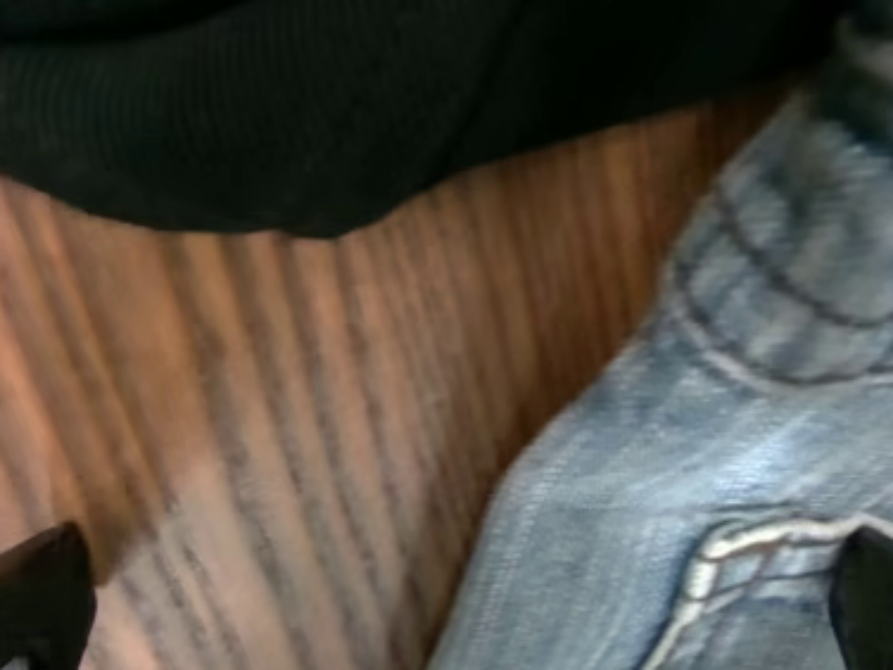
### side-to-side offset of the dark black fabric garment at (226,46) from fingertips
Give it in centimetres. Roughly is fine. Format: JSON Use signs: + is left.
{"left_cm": 2}

